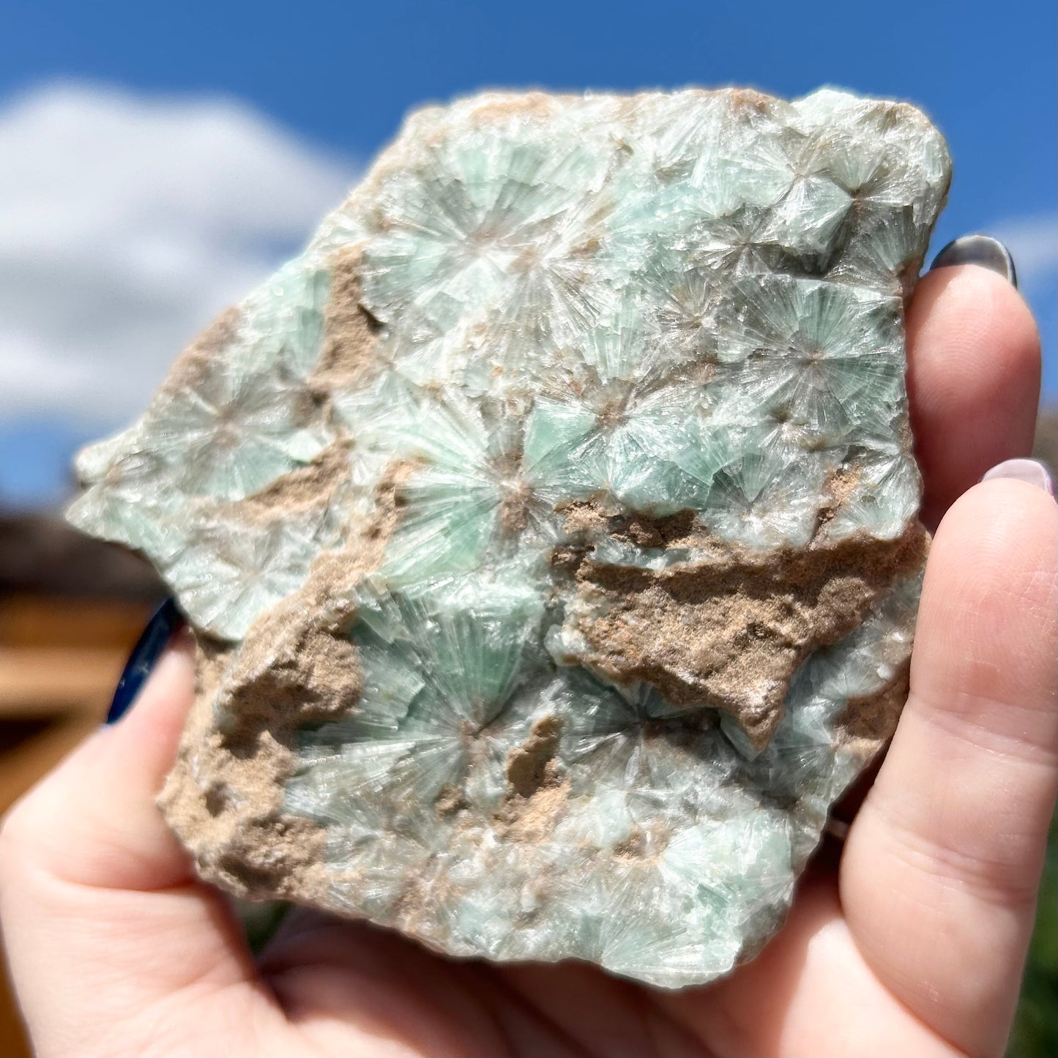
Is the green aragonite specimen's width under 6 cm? No.
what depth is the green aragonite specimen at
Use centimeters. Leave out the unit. 13.8
